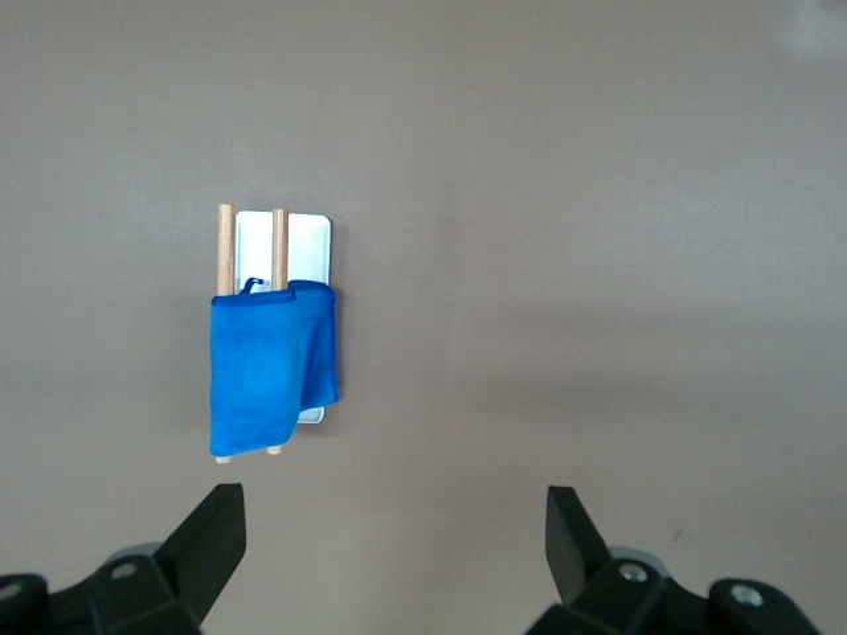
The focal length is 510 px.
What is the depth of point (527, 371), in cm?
60.6
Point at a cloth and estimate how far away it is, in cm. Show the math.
Pixel: (271, 340)
Edge pixels: (273, 291), (273, 445)
Span in pixels = 445 − 291 = 154 px
Physical span ≈ 15.1 cm
Distance = focal length × physical span / span in pixels = 510 × 15.1 / 154 = 50.0 cm
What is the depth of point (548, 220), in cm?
58.5
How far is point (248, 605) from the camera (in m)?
0.638
